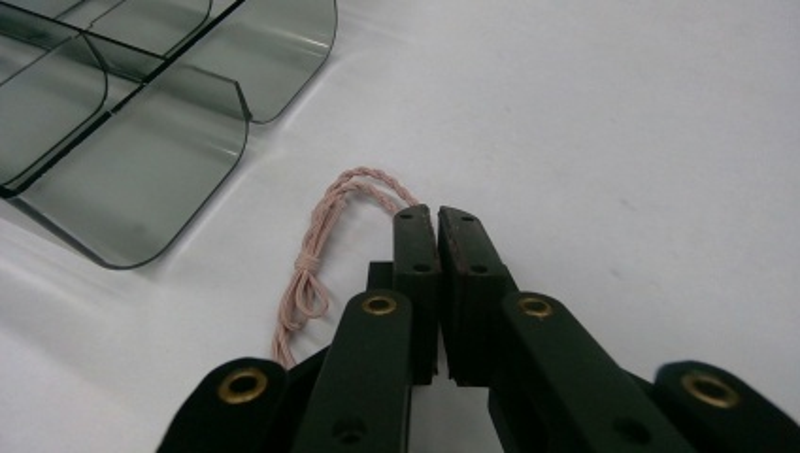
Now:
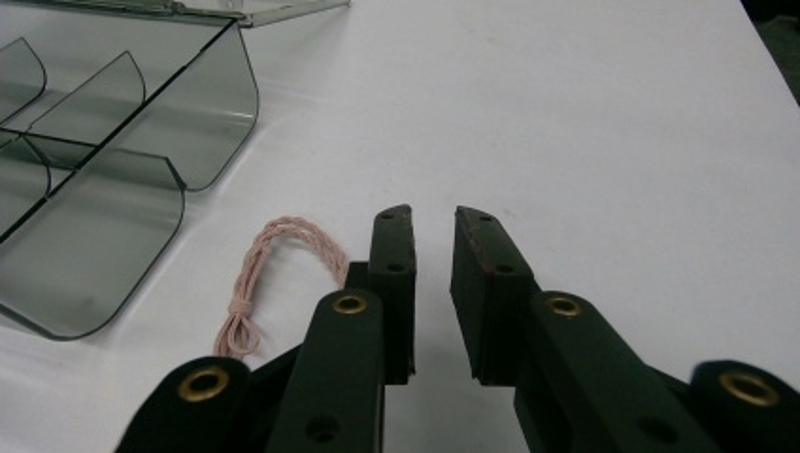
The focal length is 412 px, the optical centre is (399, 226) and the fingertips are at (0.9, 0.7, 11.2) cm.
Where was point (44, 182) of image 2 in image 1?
[101, 89]
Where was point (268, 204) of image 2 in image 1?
[338, 148]
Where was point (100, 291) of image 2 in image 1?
[154, 220]
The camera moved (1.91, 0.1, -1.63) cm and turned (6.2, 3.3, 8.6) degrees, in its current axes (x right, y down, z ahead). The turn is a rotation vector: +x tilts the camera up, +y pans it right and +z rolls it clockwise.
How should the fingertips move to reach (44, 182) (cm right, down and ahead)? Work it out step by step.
Match in image 1: (101, 89)
Lens distortion: small
Corrected for the turn = (101, 89) rotated by (-6.2, -3.3, -8.6) degrees = (57, 180)
Shift in x = 57 − 44 = 13 px
Pixels from centre = 57 − 399 = -342 px
Depth = (focal length × move right − pixels from centre × move ahead) / shift = (412 × 1.91 − (-342) × (-1.63)) / 13 = (786.92 − 557.46) / 13 = 229.46 / 13 = 17.7 cm
Right of the camera = (x − centre x) × depth / focal length = (44 − 399) × 17.7 / 412 = -15.3 cm
Down from the camera = (y − centre y) × depth / focal length = (182 − 226) × 17.7 / 412 = -1.9 cm
From the fingertips = (right, down, depth) − fingertips = (-15.3, -1.9, 17.7) − (0.9, 0.7, 11.2) = (-16.2, -2.6, 6.5) cm
Would the fingertips close on that exact spot? no
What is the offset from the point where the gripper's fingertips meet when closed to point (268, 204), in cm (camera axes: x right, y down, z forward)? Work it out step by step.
Match in image 1: (338, 148)
Lens distortion: small
Corrected for the turn = (338, 148) rotated by (-6.2, -3.3, -8.6) degrees = (307, 204)
Shift in x = 307 − 268 = 39 px
Pixels from centre = 307 − 399 = -92 px
Depth = (focal length × move right − pixels from centre × move ahead) / shift = (412 × 1.91 − (-92) × (-1.63)) / 39 = (786.92 − 149.96) / 39 = 636.96 / 39 = 16.3 cm
Right of the camera = (x − centre x) × depth / focal length = (268 − 399) × 16.3 / 412 = -5.2 cm
Down from the camera = (y − centre y) × depth / focal length = (204 − 226) × 16.3 / 412 = -0.9 cm
From the fingertips = (right, down, depth) − fingertips = (-5.2, -0.9, 16.3) − (0.9, 0.7, 11.2) = (-6.1, -1.6, 5.1) cm
Would the fingertips close on that exact spot? no
